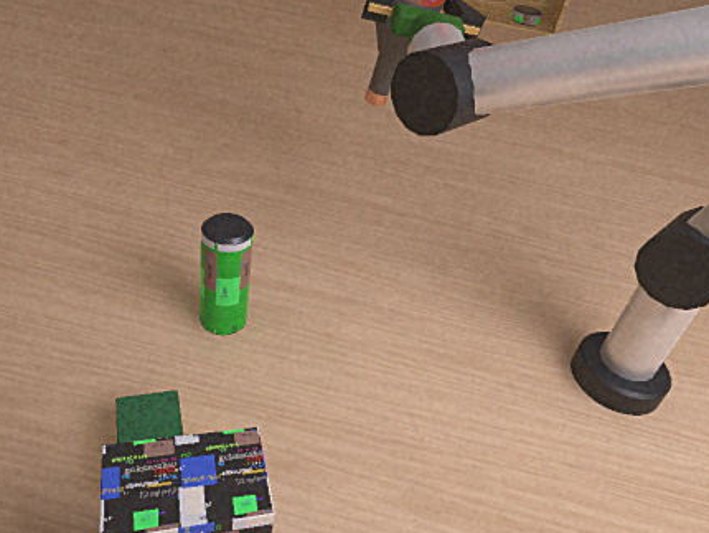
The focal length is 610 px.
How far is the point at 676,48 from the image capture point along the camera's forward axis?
474mm

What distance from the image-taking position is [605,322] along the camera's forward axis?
2.664 feet

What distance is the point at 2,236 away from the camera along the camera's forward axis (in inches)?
29.18

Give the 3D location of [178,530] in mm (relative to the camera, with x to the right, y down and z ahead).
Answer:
(-97, 144, 333)

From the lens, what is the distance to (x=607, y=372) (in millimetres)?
688

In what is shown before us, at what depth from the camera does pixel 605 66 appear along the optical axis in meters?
0.50

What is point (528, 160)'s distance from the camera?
1.15m

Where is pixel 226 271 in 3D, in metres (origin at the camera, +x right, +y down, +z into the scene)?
(-0.131, 0.005, 0.616)

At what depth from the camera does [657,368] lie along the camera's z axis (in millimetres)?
682

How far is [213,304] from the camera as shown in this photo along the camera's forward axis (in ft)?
2.12

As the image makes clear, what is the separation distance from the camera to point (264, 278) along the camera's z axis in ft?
2.51
